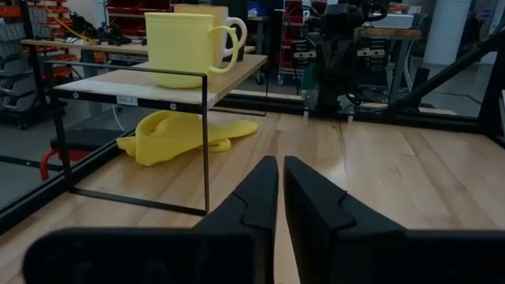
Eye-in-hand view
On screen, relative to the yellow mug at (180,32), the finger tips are lower.
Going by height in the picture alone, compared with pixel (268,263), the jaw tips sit higher.
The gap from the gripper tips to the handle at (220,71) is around 29.8 cm.
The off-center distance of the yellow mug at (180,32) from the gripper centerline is 10.2 cm to the left.
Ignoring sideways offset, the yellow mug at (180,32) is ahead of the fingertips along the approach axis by 26.9 cm.
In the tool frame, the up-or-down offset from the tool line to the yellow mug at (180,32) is 3.5 cm up.
